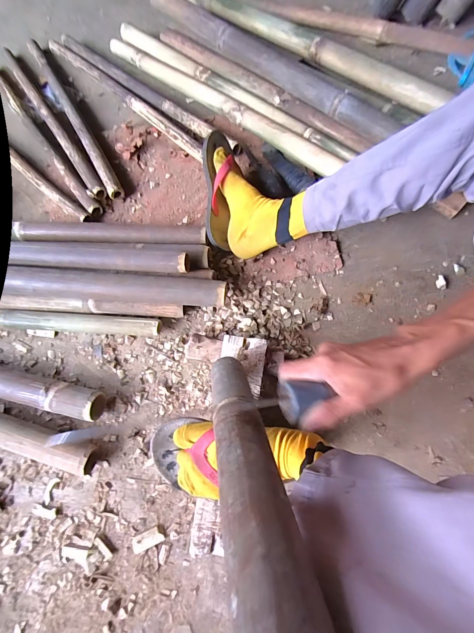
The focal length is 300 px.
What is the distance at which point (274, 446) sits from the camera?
15.15 inches

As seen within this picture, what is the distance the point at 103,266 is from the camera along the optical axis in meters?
0.523

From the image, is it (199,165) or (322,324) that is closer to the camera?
(322,324)

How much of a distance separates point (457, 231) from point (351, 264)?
21.5 cm

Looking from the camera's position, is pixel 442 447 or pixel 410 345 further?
pixel 442 447

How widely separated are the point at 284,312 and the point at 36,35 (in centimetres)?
109.5

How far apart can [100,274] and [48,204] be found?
28.6 centimetres

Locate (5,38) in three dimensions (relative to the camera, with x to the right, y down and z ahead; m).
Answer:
(-0.664, -0.797, 0.870)

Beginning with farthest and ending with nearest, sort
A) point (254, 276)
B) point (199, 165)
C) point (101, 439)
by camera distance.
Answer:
point (199, 165), point (254, 276), point (101, 439)

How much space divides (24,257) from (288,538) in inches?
22.85

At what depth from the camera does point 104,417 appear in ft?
1.669

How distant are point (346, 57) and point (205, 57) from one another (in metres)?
0.334

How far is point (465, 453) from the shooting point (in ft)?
1.513

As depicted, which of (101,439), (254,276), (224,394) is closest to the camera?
(224,394)

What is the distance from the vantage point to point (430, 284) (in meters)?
0.560

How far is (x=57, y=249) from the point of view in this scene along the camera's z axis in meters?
0.521

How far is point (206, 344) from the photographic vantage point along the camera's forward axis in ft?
1.674

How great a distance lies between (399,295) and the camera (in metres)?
0.558

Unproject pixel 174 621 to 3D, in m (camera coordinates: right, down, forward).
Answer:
(-0.086, 0.418, 0.416)

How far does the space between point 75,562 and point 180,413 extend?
24.7 centimetres

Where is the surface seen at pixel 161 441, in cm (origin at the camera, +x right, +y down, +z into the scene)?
(-10.2, 16.8, 40.8)

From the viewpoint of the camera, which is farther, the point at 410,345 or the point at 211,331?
the point at 211,331

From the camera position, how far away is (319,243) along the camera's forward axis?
587 mm
